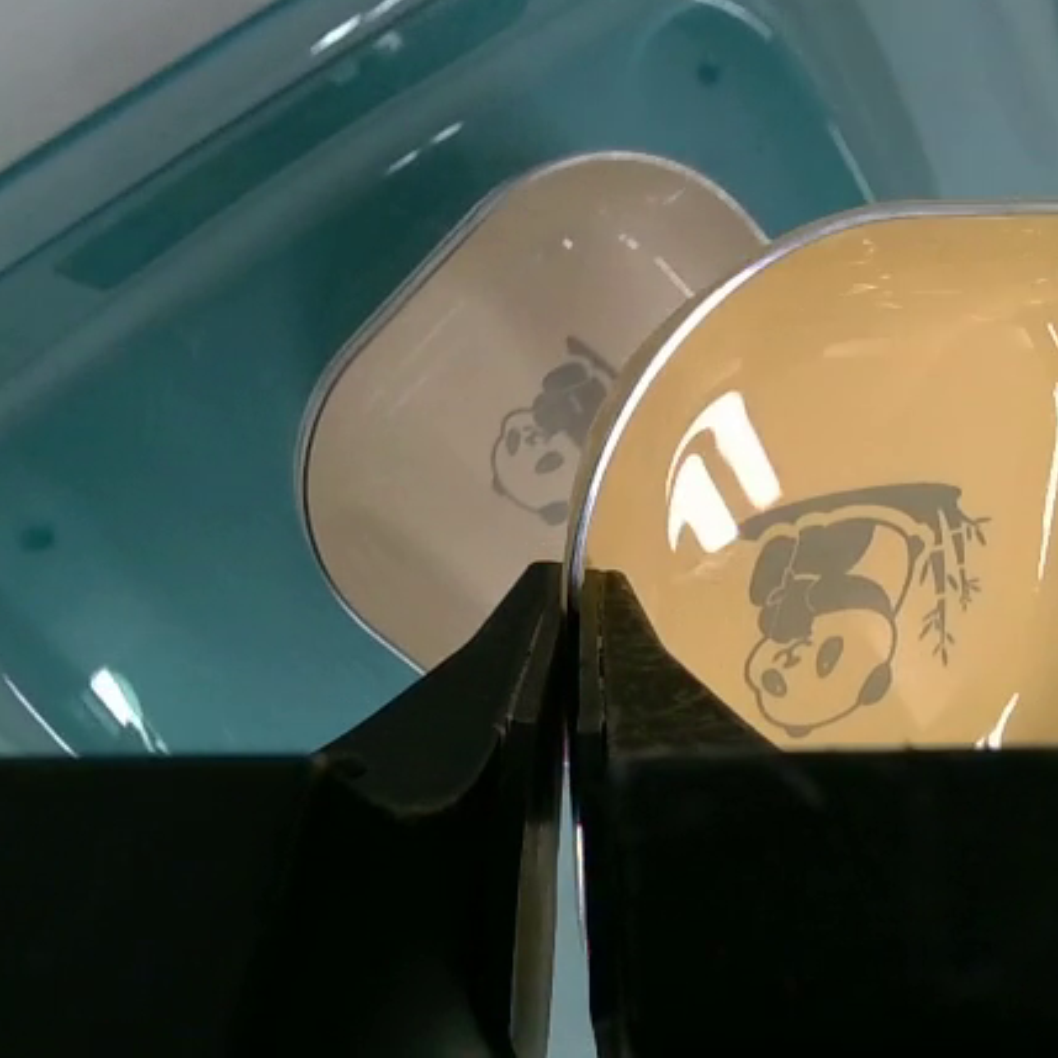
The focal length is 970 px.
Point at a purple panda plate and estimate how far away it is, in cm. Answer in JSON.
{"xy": [450, 415], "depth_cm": 25.6}
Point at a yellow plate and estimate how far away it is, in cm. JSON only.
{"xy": [955, 479], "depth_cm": 19.4}
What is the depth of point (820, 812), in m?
0.032
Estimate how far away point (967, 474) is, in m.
0.194
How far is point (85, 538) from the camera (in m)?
0.258
